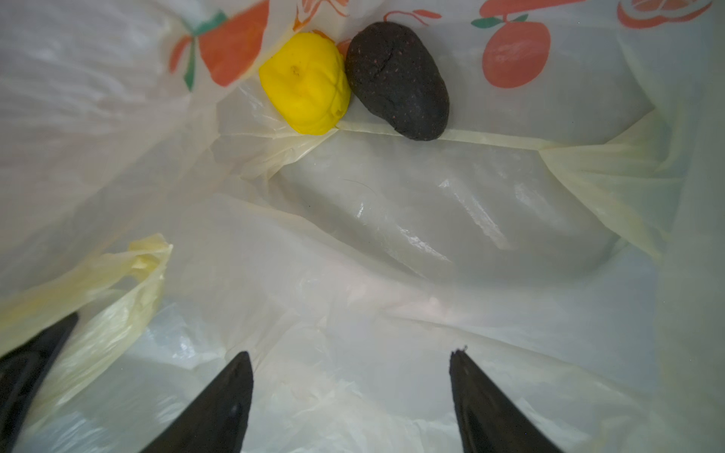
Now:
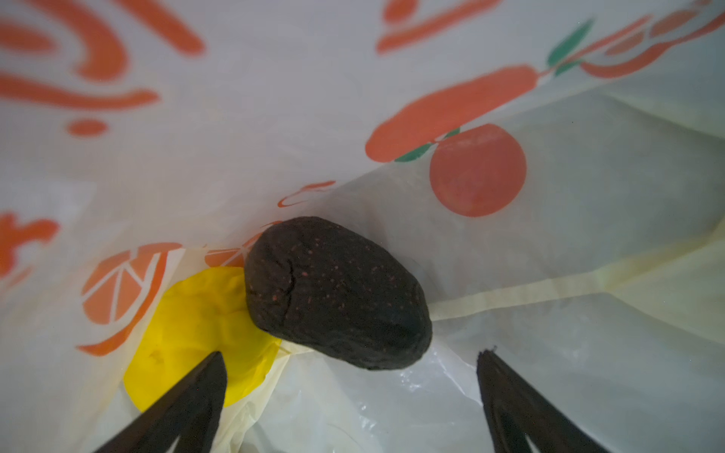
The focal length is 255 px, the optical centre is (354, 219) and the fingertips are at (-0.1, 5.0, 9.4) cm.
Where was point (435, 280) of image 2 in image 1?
[454, 113]
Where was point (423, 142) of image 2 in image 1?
[500, 14]
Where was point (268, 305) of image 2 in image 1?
[369, 64]
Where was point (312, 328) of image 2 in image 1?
[391, 87]
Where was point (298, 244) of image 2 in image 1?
[401, 35]
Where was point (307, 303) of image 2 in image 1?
[394, 71]
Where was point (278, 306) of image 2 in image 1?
[375, 67]
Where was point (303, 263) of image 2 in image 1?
[401, 47]
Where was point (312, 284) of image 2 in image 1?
[402, 61]
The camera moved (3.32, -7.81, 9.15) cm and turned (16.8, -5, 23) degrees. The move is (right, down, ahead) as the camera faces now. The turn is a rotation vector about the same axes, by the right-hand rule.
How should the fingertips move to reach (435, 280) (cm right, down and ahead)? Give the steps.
In image 1: (454, 113)
Lens distortion: small, but non-square pixels can throw off triangulation
Depth ≈ 13.3 cm
Right of the camera ≈ 4.3 cm
Down from the camera ≈ 3.0 cm
Offset = (right, down, depth) − fingertips = (4.3, 3.0, 13.3) − (-0.1, 5.0, 9.4) = (4.4, -2.0, 3.9) cm
Would closing now pinch that exact spot? no
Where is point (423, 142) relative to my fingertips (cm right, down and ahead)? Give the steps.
In image 1: (500, 14)
Lens distortion: small, but non-square pixels can throw off triangulation
Depth ≈ 12.6 cm
Right of the camera ≈ 3.4 cm
Down from the camera ≈ -3.6 cm
Offset = (right, down, depth) − fingertips = (3.4, -3.6, 12.6) − (-0.1, 5.0, 9.4) = (3.5, -8.6, 3.2) cm
Would closing now pinch that exact spot? no
